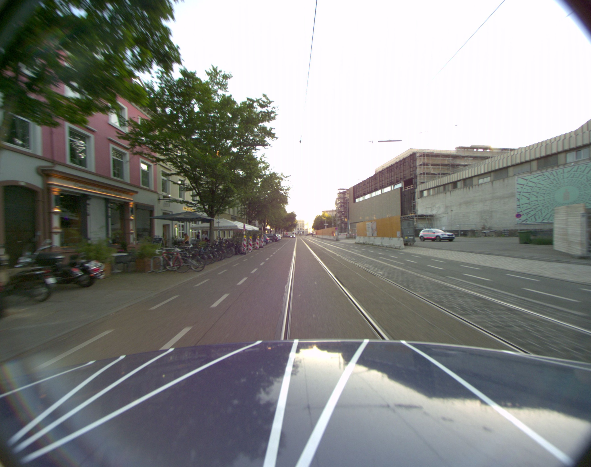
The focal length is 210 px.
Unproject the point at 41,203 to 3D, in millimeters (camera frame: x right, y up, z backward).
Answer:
(-10681, 1350, -8672)

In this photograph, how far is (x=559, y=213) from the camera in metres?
11.6

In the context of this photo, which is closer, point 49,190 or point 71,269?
point 71,269

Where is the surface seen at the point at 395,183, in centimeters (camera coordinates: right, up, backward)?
(2612, 1378, -5491)

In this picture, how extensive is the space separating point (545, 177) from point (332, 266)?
33.9m

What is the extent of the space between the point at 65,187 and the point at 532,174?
147 feet

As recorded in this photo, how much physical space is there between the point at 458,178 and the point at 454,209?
5449 millimetres

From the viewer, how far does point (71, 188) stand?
9.68 meters

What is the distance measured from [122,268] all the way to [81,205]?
14.3 ft

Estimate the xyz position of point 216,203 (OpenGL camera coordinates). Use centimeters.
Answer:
(-573, 233, -1487)

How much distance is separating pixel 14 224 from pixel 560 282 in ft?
64.4

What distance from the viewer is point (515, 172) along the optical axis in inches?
1132

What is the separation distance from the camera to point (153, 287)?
6982 millimetres

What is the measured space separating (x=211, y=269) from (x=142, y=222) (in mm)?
9069

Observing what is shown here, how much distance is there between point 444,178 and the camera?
39.7 m

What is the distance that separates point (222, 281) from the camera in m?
7.81

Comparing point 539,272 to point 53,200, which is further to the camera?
point 53,200

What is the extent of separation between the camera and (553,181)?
24.8m

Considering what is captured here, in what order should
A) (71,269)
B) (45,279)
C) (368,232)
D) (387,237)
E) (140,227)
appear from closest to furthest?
(45,279), (71,269), (140,227), (387,237), (368,232)

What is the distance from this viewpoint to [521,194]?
91.8 ft

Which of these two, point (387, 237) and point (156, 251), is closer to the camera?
point (156, 251)

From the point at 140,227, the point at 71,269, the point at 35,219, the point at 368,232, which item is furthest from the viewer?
the point at 368,232

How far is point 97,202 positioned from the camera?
11.2 m
